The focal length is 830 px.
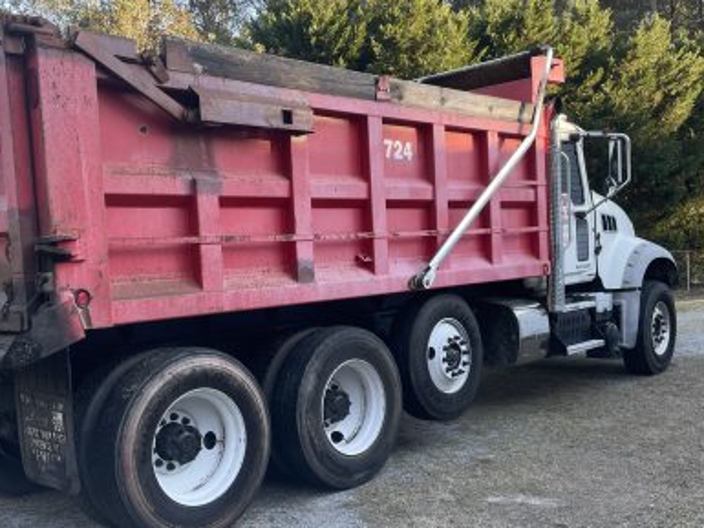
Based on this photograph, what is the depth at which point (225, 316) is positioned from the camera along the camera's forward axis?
519cm

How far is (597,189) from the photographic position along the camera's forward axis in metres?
9.72

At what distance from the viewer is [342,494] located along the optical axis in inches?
211

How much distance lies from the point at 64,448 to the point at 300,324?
76.0 inches

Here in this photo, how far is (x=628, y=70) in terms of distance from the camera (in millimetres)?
18009

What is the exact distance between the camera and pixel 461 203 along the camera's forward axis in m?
6.64

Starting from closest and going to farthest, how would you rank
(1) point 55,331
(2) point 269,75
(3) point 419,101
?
(1) point 55,331 → (2) point 269,75 → (3) point 419,101

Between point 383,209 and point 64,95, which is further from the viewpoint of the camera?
point 383,209

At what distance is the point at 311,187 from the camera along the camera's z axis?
533 centimetres

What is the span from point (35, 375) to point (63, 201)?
985mm

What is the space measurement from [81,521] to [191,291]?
5.55 feet

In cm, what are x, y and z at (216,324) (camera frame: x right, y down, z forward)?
(-85, 38, 517)

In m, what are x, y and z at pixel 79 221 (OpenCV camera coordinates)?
(-1.34, -0.21, 4.04)

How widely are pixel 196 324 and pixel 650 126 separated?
15554 millimetres

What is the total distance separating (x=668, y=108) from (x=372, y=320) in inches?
583

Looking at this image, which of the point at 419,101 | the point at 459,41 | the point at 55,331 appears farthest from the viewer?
the point at 459,41

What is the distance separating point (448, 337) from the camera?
6.58 m

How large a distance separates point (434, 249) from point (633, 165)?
42.1 ft

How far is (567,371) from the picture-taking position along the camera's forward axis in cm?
977

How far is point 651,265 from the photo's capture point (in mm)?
9450

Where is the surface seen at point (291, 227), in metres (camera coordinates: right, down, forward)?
(-0.38, -0.23, 5.18)

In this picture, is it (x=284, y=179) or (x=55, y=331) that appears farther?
(x=284, y=179)

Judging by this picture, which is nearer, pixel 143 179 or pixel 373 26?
pixel 143 179
